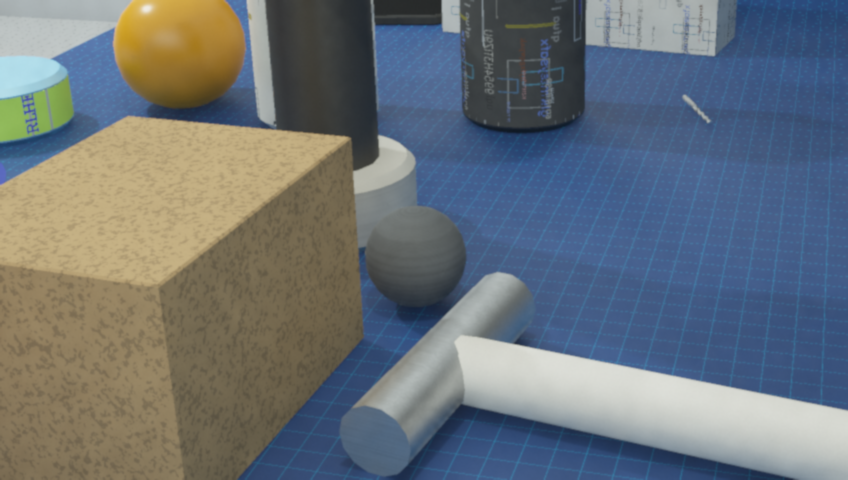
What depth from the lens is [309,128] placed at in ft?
1.897

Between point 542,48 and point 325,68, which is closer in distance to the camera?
point 325,68

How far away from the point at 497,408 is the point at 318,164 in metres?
0.108

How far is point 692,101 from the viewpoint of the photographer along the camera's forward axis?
0.770 metres

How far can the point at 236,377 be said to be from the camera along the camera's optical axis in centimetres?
41.4

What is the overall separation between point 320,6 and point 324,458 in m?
0.216

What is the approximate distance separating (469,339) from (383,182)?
14.6 centimetres

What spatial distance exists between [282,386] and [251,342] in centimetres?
3.2

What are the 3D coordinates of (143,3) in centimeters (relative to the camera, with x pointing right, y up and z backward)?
(-17.2, 14.5, -77.1)

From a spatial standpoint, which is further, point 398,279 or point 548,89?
point 548,89

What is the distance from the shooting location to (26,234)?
40.2 cm

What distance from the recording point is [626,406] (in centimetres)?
42.1

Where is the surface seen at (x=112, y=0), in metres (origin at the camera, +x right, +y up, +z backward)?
(-0.965, 0.742, -3.903)

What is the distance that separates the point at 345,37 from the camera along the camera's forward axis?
56.5 cm

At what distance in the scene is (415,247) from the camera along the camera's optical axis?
1.678 feet

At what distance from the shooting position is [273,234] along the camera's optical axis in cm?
42.7

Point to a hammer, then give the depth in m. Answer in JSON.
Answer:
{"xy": [578, 398], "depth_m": 0.428}

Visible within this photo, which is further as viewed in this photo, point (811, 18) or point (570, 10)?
point (811, 18)
